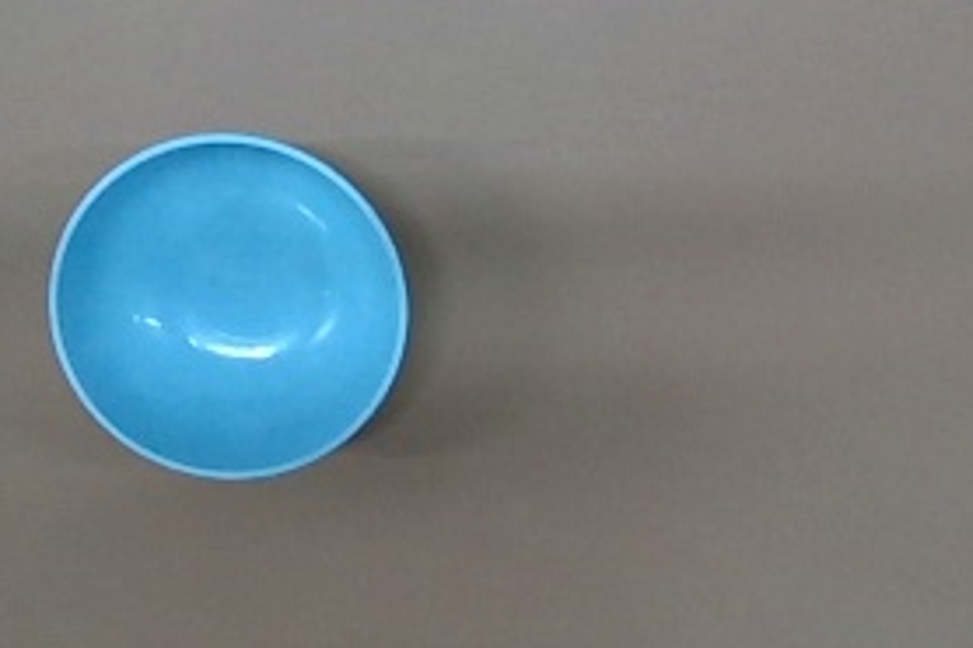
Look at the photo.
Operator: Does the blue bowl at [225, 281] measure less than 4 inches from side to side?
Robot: No
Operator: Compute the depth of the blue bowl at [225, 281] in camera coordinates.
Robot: About 55.9 centimeters
